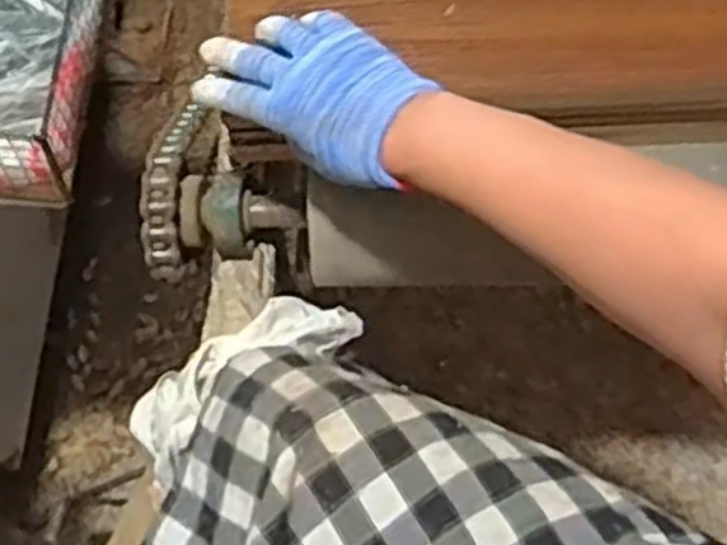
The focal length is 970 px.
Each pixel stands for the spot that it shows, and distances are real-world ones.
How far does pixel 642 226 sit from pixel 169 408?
1.404 feet

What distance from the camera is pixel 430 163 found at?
1.722 ft

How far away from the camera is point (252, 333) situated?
731mm

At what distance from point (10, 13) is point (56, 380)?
81.6 centimetres

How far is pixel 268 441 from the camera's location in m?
0.64

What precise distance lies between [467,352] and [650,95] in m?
0.79

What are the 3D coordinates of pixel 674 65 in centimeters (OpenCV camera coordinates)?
(20.8, -13.9, 64.3)

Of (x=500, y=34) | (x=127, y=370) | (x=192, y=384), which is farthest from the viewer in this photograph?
(x=127, y=370)

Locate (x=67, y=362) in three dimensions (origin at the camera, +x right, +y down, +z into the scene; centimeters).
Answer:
(-41.9, 12.7, 138.1)

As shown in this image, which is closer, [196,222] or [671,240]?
[671,240]

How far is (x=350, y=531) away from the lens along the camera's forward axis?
2.002 feet

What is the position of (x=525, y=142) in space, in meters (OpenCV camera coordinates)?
(0.083, -0.066, 0.492)

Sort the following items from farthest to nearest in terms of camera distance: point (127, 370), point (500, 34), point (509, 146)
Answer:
point (127, 370) → point (500, 34) → point (509, 146)

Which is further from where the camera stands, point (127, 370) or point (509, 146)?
point (127, 370)

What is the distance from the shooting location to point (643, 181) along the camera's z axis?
45.8cm

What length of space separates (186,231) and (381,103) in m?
0.24

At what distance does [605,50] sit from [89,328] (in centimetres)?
96.2

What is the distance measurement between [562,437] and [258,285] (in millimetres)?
756

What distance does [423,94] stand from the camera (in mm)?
548

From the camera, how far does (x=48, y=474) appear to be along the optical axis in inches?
51.63

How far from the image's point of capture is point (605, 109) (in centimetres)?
64.5

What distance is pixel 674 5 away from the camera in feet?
2.15

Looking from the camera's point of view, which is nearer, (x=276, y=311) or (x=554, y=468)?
(x=554, y=468)
